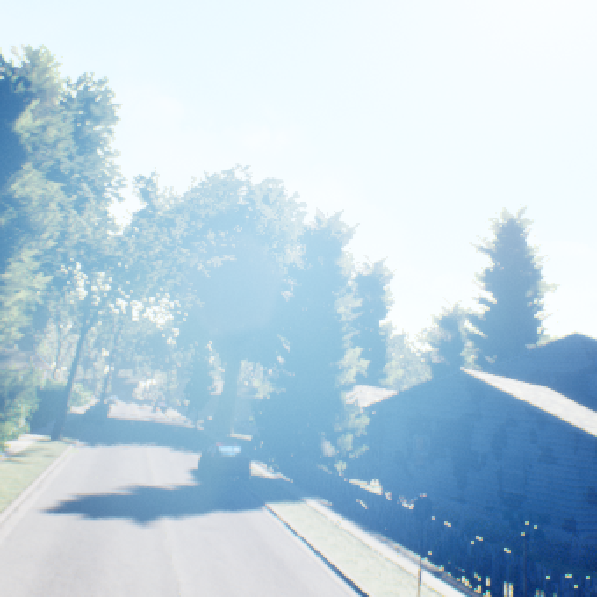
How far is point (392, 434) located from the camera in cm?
3012

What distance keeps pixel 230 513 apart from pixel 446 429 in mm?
10923

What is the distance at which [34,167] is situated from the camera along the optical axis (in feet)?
72.1

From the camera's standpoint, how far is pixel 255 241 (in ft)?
203

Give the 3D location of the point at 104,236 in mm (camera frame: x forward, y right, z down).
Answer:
(41424, -14351, -4803)

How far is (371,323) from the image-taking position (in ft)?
205

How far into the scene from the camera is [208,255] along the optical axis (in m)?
64.8

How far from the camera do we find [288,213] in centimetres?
6471

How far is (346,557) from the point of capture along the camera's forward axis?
17.5 meters

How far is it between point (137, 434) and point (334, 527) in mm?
32496

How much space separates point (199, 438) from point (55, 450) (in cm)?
2517

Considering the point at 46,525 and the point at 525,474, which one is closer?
the point at 46,525

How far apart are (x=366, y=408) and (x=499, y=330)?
26.8m

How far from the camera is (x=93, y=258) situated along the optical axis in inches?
1567

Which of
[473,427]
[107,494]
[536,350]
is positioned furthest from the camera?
[536,350]

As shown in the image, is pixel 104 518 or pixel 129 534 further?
pixel 104 518

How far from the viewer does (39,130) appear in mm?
20998

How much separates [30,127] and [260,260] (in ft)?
139

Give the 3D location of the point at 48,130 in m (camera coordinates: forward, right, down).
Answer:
(21.61, -9.96, -6.72)

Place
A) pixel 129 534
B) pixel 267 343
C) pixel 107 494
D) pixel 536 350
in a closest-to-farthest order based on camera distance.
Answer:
pixel 129 534, pixel 107 494, pixel 536 350, pixel 267 343

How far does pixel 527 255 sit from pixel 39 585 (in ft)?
163

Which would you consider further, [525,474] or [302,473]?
[302,473]

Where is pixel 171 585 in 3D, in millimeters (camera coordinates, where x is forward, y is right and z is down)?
(13195, -2720, 5988)
